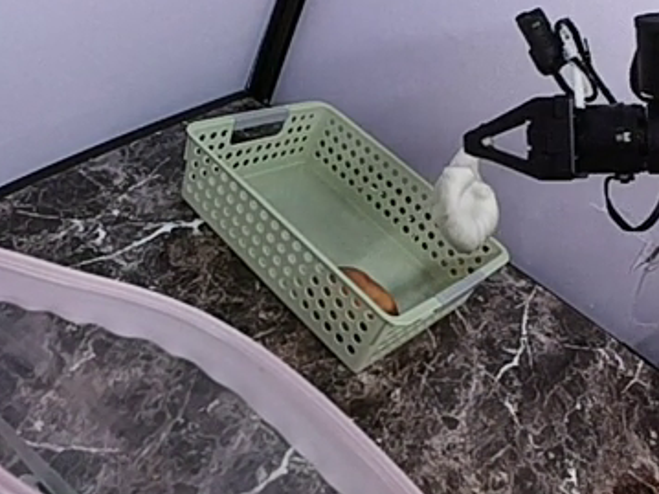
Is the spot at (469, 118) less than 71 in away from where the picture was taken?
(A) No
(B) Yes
(B)
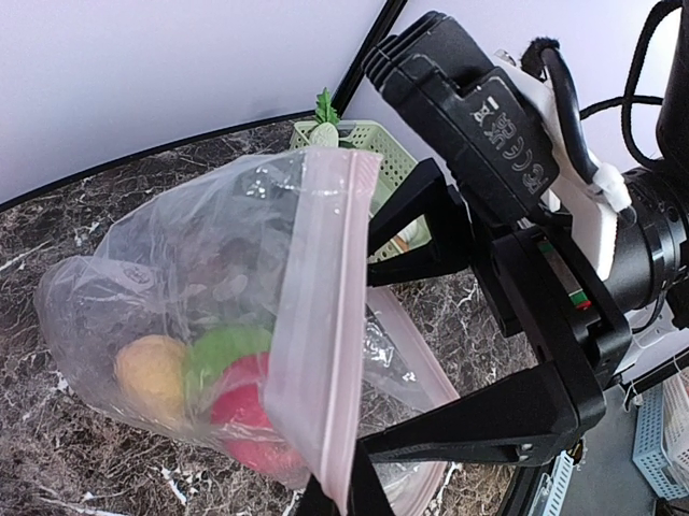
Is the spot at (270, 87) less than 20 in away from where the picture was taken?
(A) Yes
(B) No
(B)
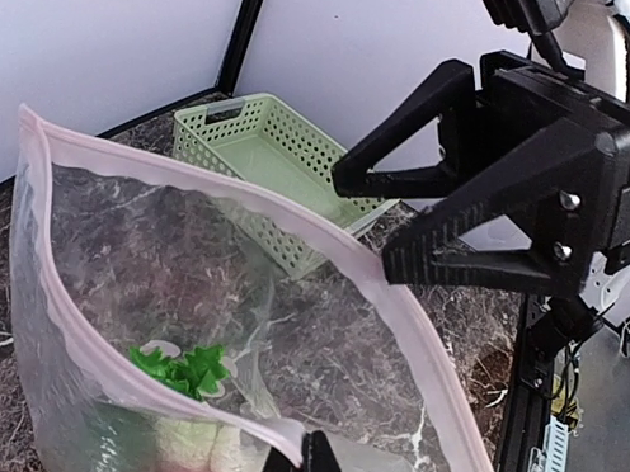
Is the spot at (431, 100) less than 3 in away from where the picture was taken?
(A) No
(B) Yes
(A)
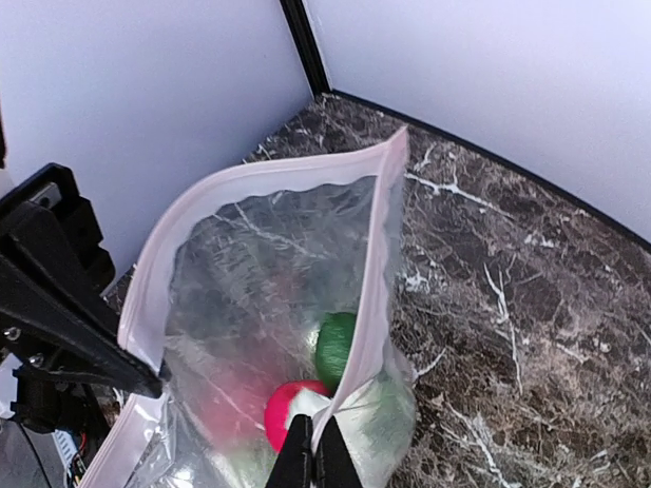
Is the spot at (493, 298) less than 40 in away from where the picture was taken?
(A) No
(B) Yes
(B)
